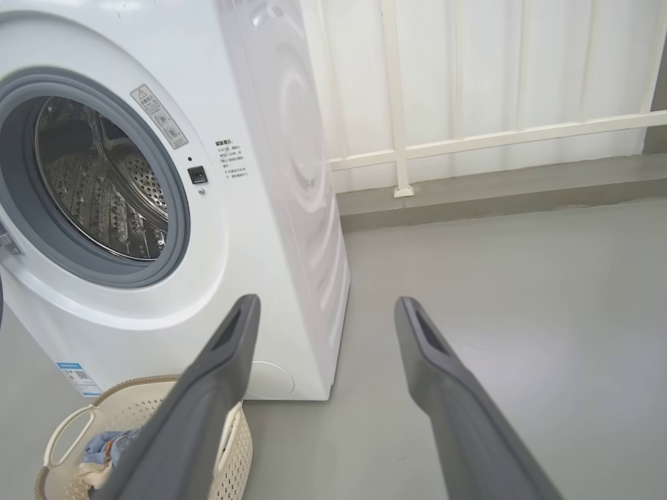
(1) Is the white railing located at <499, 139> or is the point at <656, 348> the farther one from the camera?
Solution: The white railing located at <499, 139> is further.
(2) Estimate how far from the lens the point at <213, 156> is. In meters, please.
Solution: That's 0.406 m.
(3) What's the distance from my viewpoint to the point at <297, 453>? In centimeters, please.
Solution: Estimated at 55.8 cm.
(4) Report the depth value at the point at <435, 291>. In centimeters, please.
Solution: It's 86.5 cm away.
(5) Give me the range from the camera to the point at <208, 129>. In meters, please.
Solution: About 0.390 m from the camera.
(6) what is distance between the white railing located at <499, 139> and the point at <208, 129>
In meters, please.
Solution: About 1.019 m.
